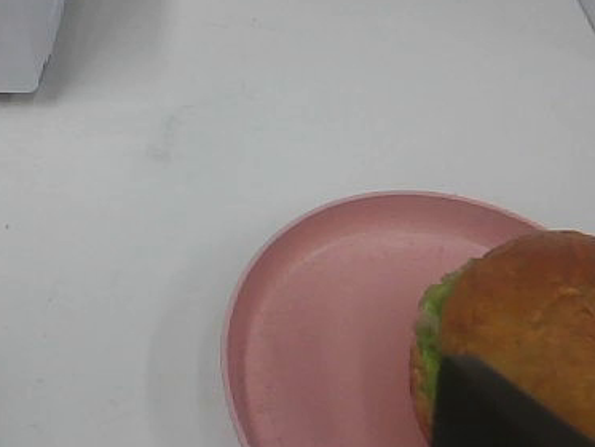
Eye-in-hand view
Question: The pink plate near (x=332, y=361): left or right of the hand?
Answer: Right.

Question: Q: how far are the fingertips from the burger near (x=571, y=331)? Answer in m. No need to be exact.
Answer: 0.23 m.

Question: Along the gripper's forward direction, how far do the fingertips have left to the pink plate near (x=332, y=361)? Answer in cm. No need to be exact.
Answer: 24 cm.

